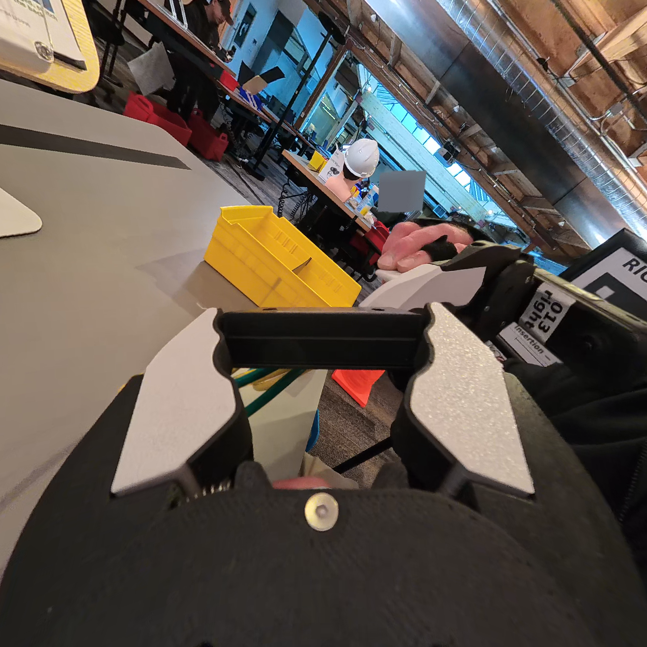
* **pixel x=302, y=189 depth value (m):** 4.808
* **extra camera distance pixel x=561, y=114 compared to pixel x=280, y=565 (m):** 2.924
* **direct distance pixel x=561, y=114–pixel x=166, y=78 (m):** 4.200
* **pixel x=166, y=78 distance from lens (m):** 2.740
* **nearer the camera, pixel x=586, y=344 or pixel x=148, y=317:** pixel x=586, y=344
* **pixel x=306, y=614 depth value (m):** 0.038
